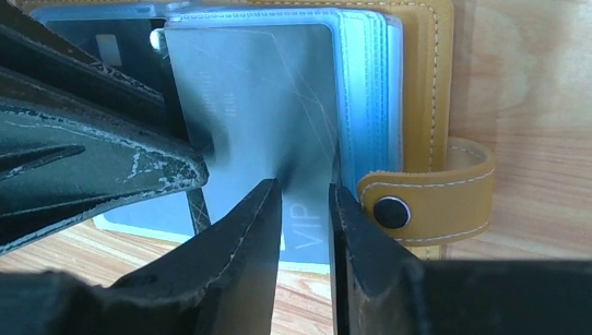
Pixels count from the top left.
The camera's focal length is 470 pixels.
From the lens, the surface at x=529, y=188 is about 13 centimetres away.
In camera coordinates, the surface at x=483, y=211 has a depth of 12 centimetres.
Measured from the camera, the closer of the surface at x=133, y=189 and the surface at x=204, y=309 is the surface at x=204, y=309.
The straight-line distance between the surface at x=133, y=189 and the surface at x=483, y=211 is 10 centimetres.
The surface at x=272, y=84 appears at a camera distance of 14 centimetres.
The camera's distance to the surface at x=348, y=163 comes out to 14 centimetres.
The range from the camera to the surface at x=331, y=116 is 13 centimetres.
